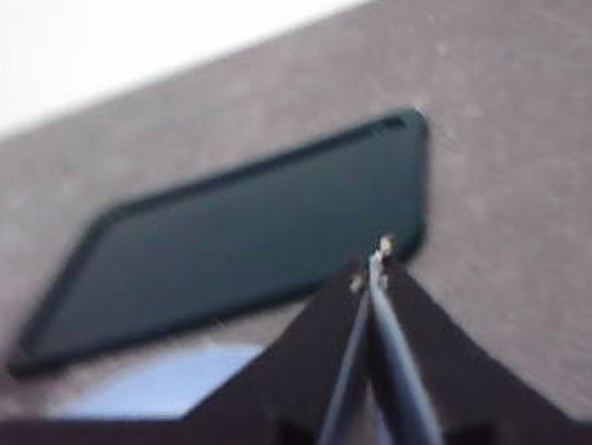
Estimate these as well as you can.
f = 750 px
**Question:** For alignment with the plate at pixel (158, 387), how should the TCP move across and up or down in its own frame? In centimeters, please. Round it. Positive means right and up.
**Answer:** [-10, -17]

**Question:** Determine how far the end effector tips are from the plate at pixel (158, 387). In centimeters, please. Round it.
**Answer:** 26

